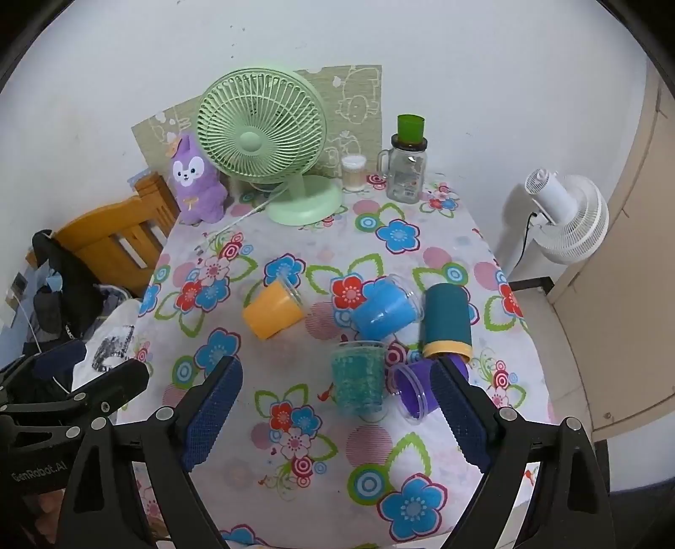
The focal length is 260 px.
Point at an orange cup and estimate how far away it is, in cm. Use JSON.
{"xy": [275, 309], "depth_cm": 34.1}
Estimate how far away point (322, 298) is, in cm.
40.9
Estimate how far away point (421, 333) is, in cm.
35.8
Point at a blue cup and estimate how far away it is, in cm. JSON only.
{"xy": [392, 307], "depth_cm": 32.0}
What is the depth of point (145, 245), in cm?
66.2
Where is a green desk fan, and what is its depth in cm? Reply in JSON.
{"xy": [261, 120], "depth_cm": 29.7}
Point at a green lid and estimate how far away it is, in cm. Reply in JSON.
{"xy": [411, 124], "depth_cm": 39.2}
